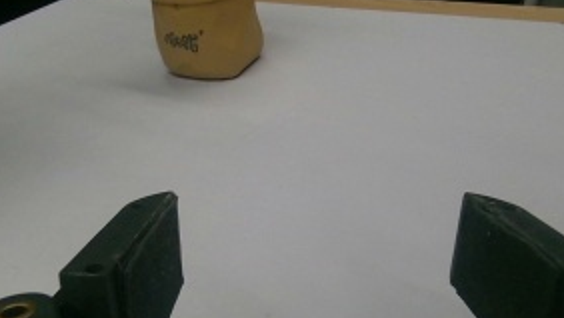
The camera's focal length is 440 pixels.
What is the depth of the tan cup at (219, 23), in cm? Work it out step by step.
Physical size ≈ 7.9 cm
Endpoints: (154, 30), (258, 20)
Size in pixels = √((258 − 154)² + (30 − 20)²) = 104 px
Distance from the camera = focal length × physical size ÷ size in pixels = 440 × 7.9 ÷ 104 = 33.4 cm
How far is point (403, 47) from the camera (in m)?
0.338
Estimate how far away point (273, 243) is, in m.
0.201
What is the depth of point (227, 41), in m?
0.316
